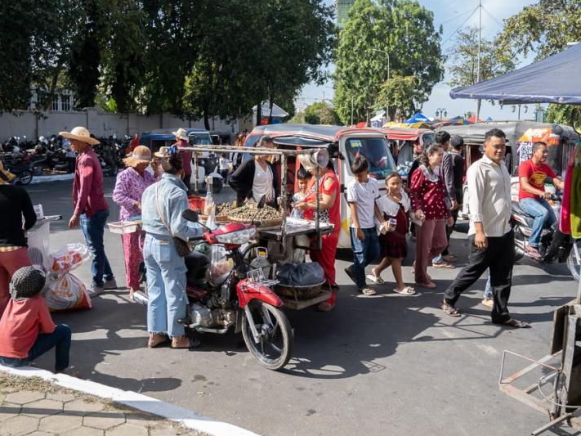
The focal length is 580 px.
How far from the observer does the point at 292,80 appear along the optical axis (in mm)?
32550

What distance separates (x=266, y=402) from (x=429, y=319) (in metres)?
2.41

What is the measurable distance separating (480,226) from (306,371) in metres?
2.15

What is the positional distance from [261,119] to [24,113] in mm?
17892

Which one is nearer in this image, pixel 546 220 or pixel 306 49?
pixel 546 220

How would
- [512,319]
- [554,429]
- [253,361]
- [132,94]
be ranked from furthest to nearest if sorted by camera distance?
[132,94]
[512,319]
[253,361]
[554,429]

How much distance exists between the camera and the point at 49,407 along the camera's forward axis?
4000 millimetres

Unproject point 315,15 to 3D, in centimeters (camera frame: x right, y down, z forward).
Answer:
(143, -1171, 3378)

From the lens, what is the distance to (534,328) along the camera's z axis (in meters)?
5.77

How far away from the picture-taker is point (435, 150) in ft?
23.2

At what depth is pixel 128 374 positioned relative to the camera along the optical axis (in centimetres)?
474

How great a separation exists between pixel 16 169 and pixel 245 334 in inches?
568

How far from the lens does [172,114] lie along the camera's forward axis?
32499 mm

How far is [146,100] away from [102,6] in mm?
9821

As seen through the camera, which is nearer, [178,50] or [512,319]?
[512,319]

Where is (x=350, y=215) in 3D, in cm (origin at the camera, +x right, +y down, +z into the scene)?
(69, -3, 674)

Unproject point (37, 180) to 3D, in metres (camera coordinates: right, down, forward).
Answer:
(-8.08, -1.20, 18.93)

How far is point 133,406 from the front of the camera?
4.01m

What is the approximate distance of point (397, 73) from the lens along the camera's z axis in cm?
5233

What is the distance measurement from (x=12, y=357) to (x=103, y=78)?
88.4ft

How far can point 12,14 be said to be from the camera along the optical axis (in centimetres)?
1634

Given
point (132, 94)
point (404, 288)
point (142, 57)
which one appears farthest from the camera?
point (132, 94)

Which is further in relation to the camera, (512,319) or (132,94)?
(132,94)
